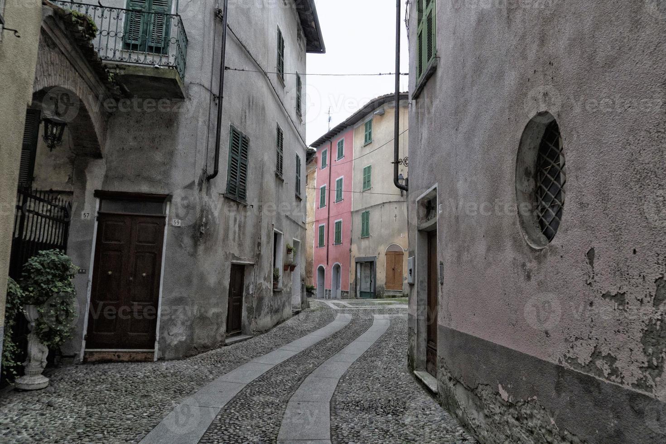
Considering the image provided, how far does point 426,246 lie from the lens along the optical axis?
6.73 metres

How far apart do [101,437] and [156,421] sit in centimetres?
54

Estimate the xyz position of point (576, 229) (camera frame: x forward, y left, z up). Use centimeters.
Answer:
(264, -146, -4)

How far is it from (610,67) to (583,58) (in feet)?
0.91

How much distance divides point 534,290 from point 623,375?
37.0 inches

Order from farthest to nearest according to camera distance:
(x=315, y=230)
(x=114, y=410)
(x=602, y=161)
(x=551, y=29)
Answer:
(x=315, y=230) → (x=114, y=410) → (x=551, y=29) → (x=602, y=161)

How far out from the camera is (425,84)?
6562 millimetres

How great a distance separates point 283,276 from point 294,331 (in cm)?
209

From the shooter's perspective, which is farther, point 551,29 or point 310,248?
point 310,248

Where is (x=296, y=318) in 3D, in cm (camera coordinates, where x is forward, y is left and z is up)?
(1318, 110, -288)

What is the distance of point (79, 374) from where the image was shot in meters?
6.05

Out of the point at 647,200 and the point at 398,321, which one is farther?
the point at 398,321

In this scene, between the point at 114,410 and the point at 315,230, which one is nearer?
the point at 114,410

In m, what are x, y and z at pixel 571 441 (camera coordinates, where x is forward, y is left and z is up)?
(2.62, -1.41, -1.29)

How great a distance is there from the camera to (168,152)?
24.6 ft

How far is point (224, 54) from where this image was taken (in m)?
8.23

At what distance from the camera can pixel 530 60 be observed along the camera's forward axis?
330 cm

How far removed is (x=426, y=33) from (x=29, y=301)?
20.9ft

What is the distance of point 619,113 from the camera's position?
7.55 feet

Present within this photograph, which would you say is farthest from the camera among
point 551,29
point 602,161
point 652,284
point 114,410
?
point 114,410

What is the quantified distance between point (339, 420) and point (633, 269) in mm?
3282

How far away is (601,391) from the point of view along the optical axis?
2375 mm

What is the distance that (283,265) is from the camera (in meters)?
12.4
